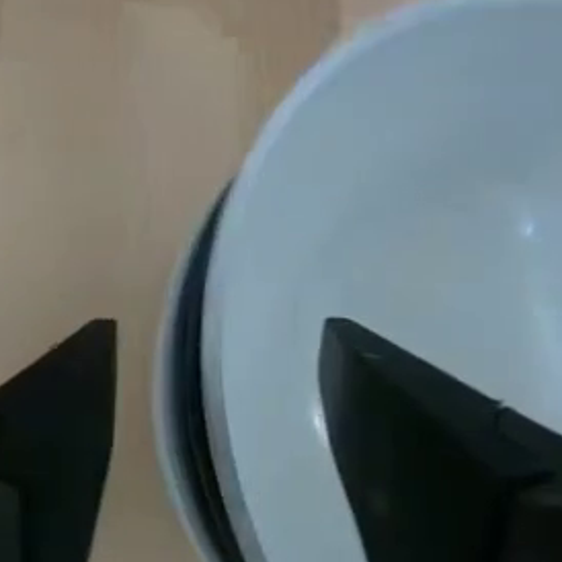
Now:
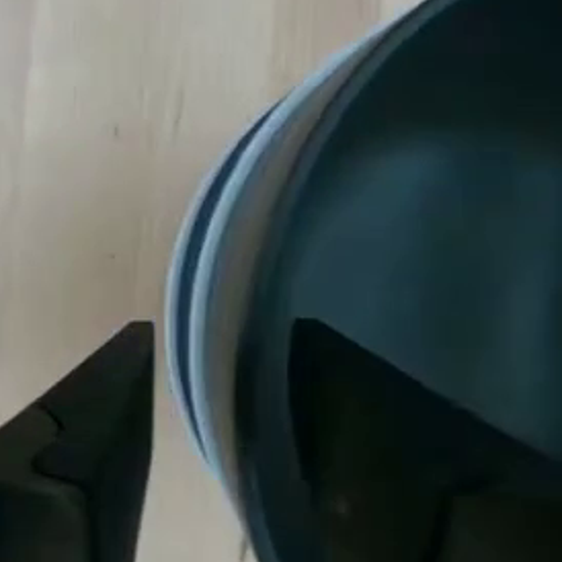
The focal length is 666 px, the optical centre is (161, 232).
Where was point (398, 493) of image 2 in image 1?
on the gripper
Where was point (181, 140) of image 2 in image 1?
[147, 250]
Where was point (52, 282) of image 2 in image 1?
hidden
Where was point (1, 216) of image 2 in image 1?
out of view
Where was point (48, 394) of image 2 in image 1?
on the gripper
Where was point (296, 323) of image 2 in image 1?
on the gripper
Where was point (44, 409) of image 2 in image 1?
on the gripper
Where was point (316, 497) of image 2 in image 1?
on the gripper
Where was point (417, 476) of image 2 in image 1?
on the gripper
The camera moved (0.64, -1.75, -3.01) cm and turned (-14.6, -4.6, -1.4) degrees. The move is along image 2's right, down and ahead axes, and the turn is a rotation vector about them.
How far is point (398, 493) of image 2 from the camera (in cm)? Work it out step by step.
Match in image 1: it moves with the camera, so can't triangulate
Depth ≈ 6.5 cm
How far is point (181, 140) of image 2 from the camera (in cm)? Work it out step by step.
Match in image 1: (147, 250)
Lens distortion: small
Without the rotation = (147, 250) rotated by (14.6, 4.6, 1.4) degrees = (203, 78)
Disparity in y = 78 - 140 = -62 px
Pixels from centre = 78 - 232 = -154 px
Depth = (focal length * move down - pixels from centre * move ahead) / disparity = (666 * (-1.75) - (-154) * (-3.01)) / (-62) = (-1165.5 - 463.54) / (-62) = -1629.04 / (-62) = 26.3 cm
